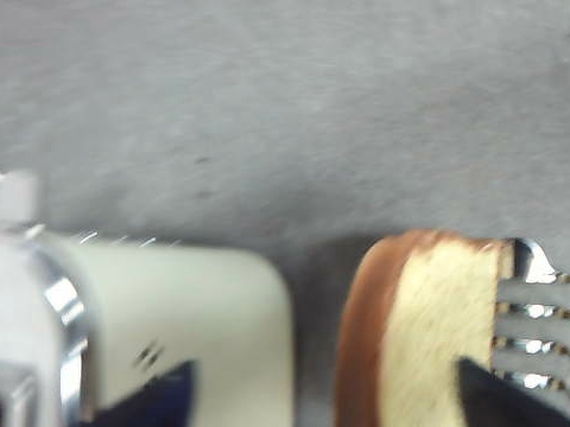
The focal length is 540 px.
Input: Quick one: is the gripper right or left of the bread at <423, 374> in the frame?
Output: left
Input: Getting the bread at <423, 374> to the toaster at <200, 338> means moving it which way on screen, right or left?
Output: left
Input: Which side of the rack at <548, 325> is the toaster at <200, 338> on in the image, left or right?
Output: left
